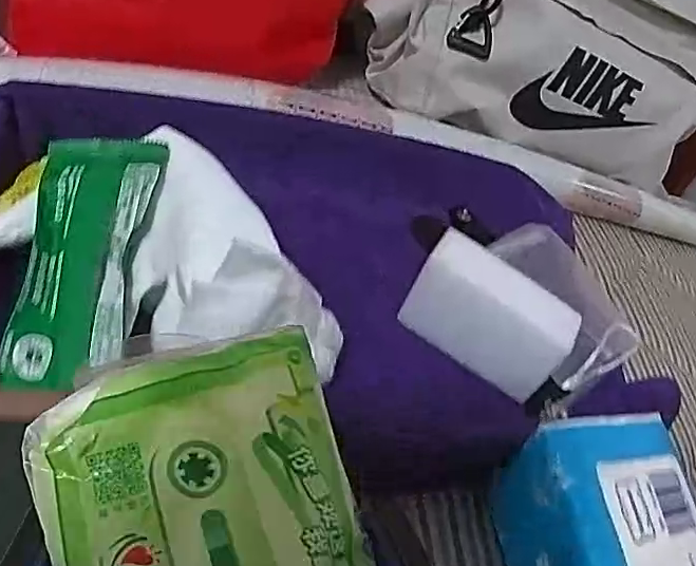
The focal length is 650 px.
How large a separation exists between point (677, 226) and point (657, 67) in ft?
0.482

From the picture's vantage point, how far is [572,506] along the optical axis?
0.236 metres

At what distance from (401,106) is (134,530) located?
0.421m

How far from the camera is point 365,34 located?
0.479 meters

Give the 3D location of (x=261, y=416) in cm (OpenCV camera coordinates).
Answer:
(-1.5, 2.3, 10.9)

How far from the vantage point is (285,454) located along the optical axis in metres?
0.108

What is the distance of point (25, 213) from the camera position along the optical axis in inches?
9.73

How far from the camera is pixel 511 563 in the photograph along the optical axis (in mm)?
265

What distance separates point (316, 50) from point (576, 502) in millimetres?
341

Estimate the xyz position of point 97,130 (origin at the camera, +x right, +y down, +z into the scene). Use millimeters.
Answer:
(-132, -86, 328)

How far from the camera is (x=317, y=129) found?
38.0 cm

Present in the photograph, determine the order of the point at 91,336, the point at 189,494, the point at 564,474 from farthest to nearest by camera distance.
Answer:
the point at 564,474 → the point at 91,336 → the point at 189,494

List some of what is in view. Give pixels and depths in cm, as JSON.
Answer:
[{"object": "purple towel", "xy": [363, 217], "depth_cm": 38.8}, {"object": "green tissue pack", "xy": [215, 565], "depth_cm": 9.5}, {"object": "blue tissue box", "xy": [618, 545], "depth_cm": 22.9}]

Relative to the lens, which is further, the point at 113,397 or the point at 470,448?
the point at 470,448

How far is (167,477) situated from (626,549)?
0.673 feet

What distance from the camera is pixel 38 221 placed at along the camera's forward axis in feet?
0.805

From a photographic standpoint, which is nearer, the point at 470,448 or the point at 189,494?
the point at 189,494

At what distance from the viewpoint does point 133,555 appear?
0.092 m
